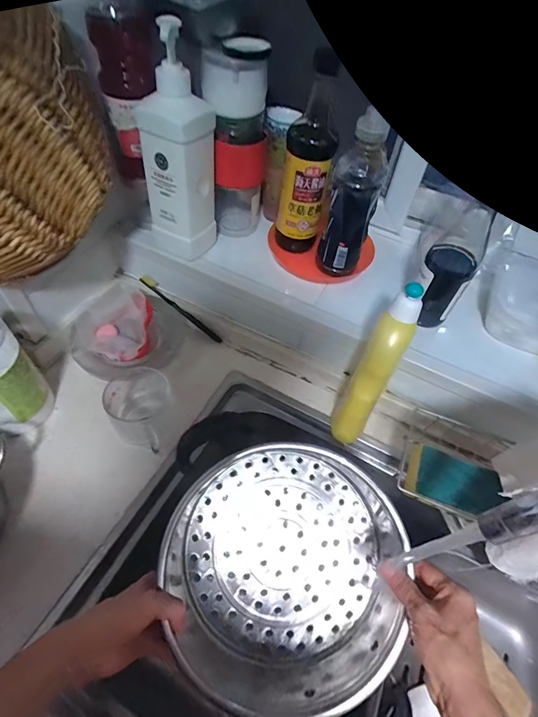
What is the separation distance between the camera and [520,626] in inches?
20.34

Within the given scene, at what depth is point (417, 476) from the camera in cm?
42.2

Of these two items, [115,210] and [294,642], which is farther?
[115,210]

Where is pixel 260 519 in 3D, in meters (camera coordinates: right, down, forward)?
(-0.011, 0.202, 0.468)

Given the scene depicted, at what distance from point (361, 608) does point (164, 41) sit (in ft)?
2.221

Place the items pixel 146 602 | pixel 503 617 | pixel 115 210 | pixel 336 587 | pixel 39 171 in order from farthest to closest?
pixel 115 210 → pixel 503 617 → pixel 336 587 → pixel 39 171 → pixel 146 602

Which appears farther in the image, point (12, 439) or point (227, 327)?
point (227, 327)

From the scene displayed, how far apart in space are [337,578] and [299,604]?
54 millimetres

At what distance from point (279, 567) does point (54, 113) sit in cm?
56.8

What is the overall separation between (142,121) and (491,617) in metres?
0.823

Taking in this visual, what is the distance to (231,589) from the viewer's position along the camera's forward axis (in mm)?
448

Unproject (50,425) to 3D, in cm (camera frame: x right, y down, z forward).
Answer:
(-32.9, 10.1, 56.3)

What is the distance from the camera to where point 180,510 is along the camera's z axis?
39.1 centimetres

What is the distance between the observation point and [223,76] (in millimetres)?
475

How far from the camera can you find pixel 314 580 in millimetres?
456

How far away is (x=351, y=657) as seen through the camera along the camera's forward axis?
1.410 ft

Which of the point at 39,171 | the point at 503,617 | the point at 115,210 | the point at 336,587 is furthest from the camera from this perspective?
the point at 115,210

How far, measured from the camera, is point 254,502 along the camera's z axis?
18.64 inches

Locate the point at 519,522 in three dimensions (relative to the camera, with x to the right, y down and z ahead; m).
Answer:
(0.169, 0.111, 0.254)

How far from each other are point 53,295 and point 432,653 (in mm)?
681

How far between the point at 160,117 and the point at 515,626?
821mm

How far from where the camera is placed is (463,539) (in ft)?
0.967

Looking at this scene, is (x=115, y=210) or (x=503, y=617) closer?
(x=503, y=617)
